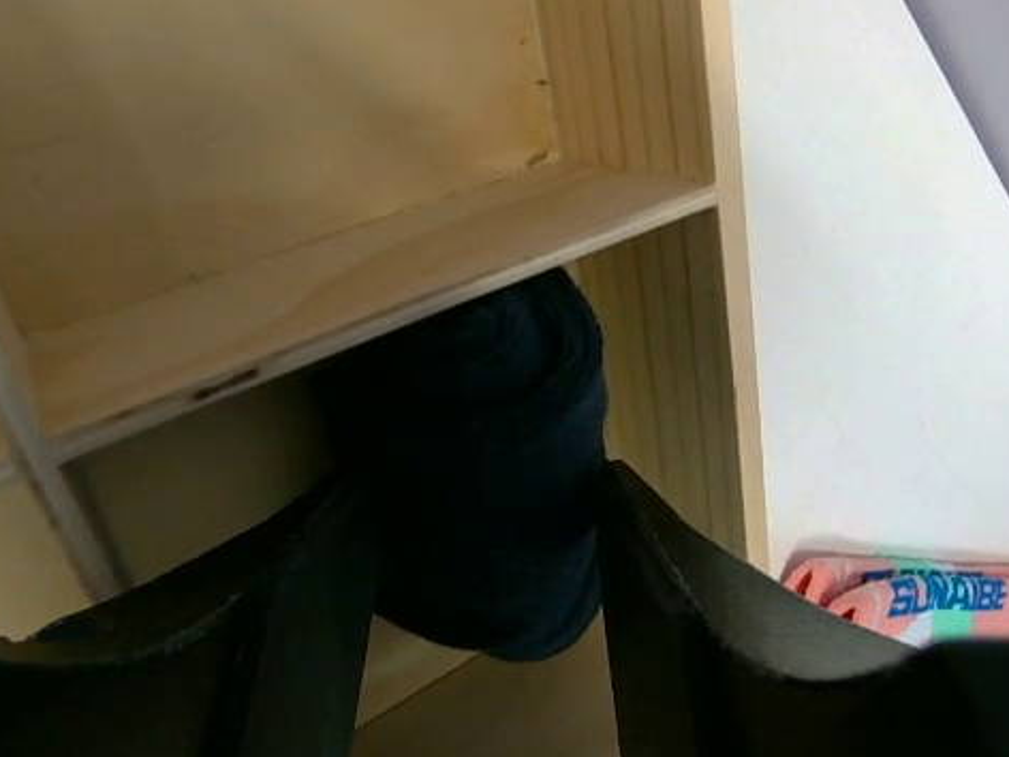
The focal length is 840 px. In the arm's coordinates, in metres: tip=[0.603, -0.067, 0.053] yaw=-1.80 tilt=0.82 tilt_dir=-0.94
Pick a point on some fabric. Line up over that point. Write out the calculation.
Fabric: at (464, 418)
Spot straight below the gripper: (487, 474)
Gap right in the image ≈ -0.009 m
Gap up in the image ≈ 0.014 m
Image right, in the arm's axes = (cos(yaw), sin(yaw)) = (cos(-1.80), sin(-1.80)) = (-0.227, -0.974)
Image up, in the arm's axes = (-sin(yaw), cos(yaw)) = (0.974, -0.227)
Move = gap right · image right + gap up · image up = -0.009 · (-0.227, -0.974) + 0.014 · (0.974, -0.227) = (0.016, 0.006) m
Target = tip + move = (0.603, -0.067) + (0.016, 0.006) = (0.619, -0.061) m
Distance to move = √(0.016² + 0.006²) = 0.017 m
Lined up before the move (within 0.02 m)? 0.017 < 0.02, so yes
